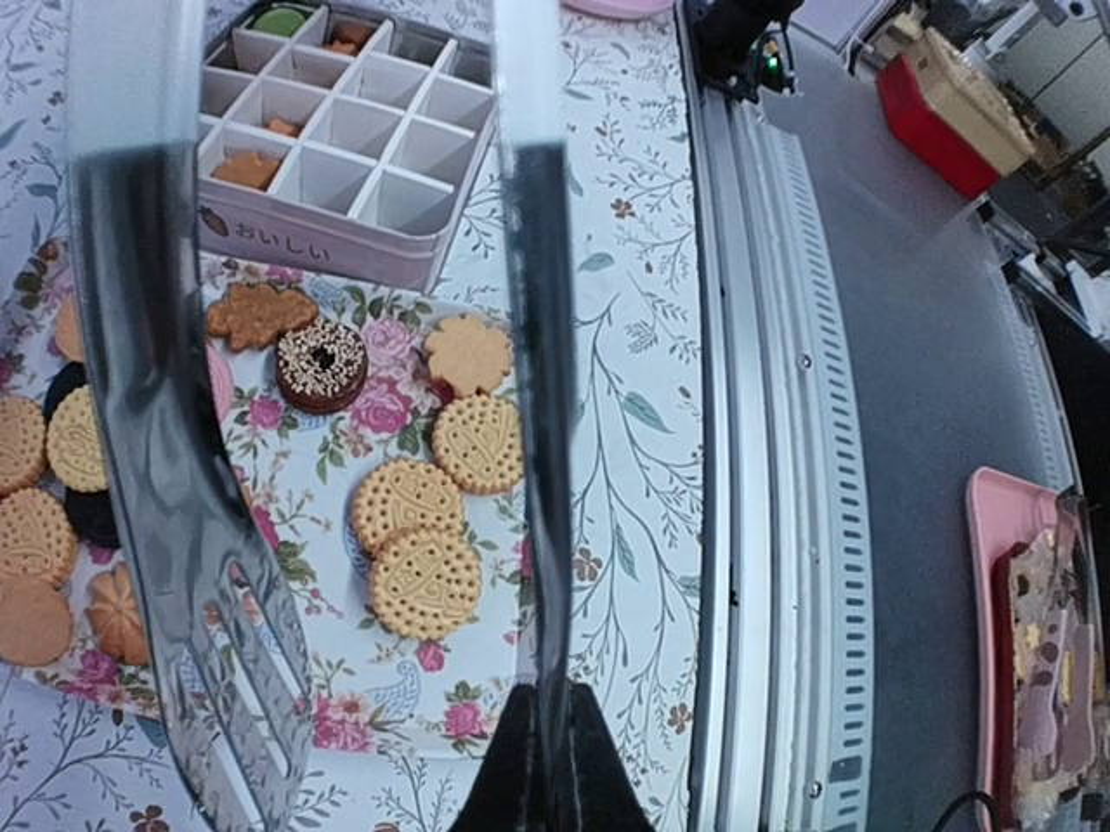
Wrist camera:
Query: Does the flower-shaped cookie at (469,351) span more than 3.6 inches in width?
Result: no
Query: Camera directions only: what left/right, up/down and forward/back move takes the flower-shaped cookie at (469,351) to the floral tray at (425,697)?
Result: 0.5 inches left, then 6.0 inches down, then 2.2 inches back
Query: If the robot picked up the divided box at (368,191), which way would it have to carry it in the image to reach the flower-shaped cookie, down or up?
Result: down
